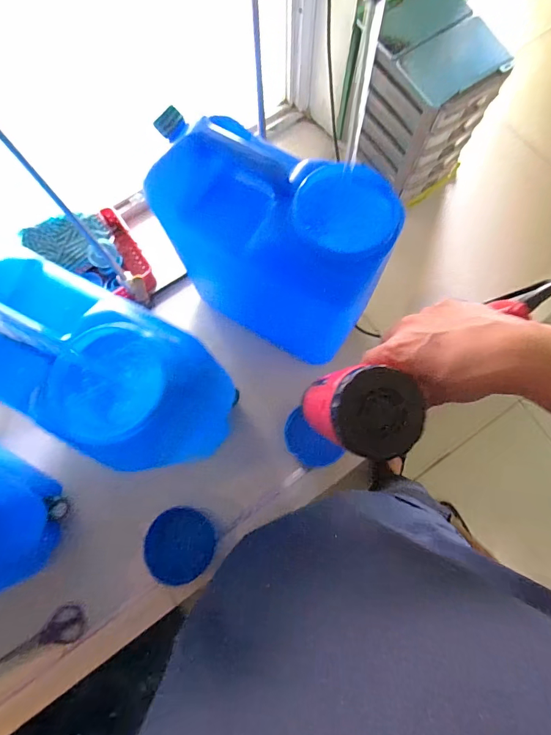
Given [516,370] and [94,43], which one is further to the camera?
[94,43]

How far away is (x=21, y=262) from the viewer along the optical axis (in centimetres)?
45.4

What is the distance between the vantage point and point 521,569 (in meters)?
1.228

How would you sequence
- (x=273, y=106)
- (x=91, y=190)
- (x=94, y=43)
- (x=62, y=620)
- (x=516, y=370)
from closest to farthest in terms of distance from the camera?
(x=516, y=370)
(x=94, y=43)
(x=62, y=620)
(x=91, y=190)
(x=273, y=106)

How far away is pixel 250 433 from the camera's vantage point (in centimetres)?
77.7

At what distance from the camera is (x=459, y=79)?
60.2cm

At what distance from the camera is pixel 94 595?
0.720 m

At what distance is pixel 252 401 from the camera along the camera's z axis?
77.6cm

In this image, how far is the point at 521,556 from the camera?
1231mm

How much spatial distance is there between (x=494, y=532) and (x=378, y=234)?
1259 mm

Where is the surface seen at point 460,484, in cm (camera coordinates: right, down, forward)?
(66.0, 41.2, 139.5)

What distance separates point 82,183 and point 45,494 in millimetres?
579

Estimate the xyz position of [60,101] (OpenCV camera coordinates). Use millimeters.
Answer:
(-366, -454, 653)

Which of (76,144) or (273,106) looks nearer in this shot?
(76,144)

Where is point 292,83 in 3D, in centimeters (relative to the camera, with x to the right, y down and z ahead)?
(4.0, -64.2, 84.6)

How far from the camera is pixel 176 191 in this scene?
1.601ft

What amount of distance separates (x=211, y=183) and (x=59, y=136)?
0.414 m

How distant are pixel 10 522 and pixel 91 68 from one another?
73.6 centimetres

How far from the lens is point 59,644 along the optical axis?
0.700 m

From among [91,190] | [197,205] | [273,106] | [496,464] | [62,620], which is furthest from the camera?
[496,464]

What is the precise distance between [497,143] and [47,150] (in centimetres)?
104.3

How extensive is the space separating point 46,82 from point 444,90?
0.649 meters

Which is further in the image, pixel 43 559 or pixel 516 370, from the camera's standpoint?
pixel 43 559
